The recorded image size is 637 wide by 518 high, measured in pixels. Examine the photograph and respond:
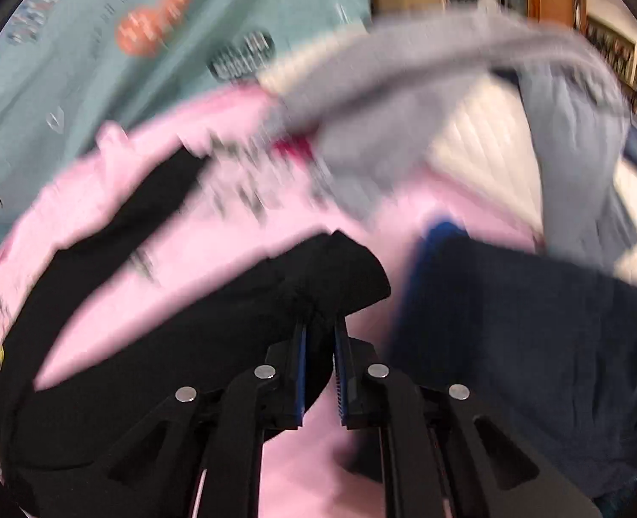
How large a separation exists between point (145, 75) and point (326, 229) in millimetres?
490

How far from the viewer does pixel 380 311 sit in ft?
0.67

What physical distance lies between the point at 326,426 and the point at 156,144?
0.46 m

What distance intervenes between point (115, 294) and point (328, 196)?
274 mm

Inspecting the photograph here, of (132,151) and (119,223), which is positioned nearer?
(119,223)

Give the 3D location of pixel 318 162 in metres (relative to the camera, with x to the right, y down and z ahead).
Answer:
(-0.001, -0.114, 0.298)

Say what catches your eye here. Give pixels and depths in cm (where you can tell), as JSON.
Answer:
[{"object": "dark blue garment", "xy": [539, 339]}, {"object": "black pants", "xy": [224, 317]}, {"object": "pink bedspread", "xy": [249, 249], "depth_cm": 24.9}]

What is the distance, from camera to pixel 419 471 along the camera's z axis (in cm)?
4.0

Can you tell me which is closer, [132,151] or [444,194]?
[444,194]

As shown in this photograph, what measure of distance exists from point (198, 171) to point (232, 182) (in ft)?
0.21

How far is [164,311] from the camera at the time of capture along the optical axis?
22.1 centimetres

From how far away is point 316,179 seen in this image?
0.29 m

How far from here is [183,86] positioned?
416mm

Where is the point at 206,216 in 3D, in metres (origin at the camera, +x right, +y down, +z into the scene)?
(-0.128, -0.048, 0.280)

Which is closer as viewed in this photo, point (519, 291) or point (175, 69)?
point (519, 291)

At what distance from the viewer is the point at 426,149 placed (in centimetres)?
26.0

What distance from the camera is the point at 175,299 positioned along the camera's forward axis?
0.747 feet

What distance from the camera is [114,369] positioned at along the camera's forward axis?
0.550 feet
